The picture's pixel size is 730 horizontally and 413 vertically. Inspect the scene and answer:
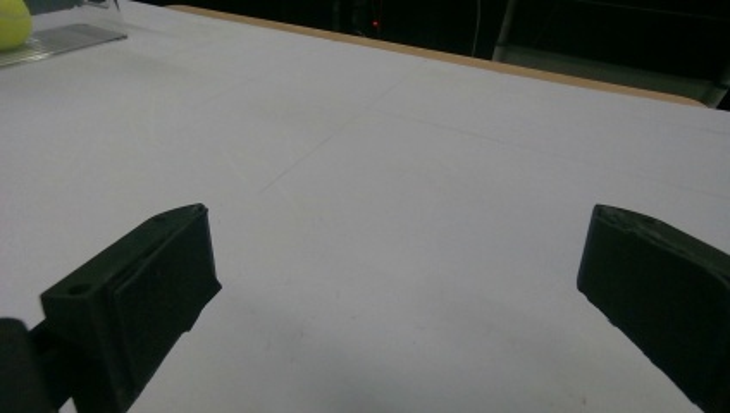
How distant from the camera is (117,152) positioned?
9.51 inches

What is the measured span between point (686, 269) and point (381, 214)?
14.5 centimetres

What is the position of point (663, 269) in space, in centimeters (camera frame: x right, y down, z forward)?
(5.6, 1.2, 7.0)

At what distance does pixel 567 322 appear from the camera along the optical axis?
15.5 cm

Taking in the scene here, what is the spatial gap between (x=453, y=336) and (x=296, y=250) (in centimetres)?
8.1

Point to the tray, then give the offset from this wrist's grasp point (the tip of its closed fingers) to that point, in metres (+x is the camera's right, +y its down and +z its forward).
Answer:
[59,40], offset (-0.316, -0.174, 0.262)

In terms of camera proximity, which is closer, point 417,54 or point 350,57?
point 350,57

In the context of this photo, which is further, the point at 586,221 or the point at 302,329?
the point at 586,221

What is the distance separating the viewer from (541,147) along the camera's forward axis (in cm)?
27.0

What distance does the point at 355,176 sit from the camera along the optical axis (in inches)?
9.04

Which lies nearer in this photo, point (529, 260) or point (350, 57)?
point (529, 260)

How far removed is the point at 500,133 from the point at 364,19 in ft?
5.929

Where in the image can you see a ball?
[14, 21]

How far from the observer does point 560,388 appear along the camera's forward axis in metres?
0.134

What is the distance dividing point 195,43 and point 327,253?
366mm

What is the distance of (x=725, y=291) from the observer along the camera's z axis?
0.060 meters

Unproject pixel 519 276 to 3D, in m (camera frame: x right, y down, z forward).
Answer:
(0.072, 0.033, 0.174)

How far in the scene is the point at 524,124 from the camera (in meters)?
0.295

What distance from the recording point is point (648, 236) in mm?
74
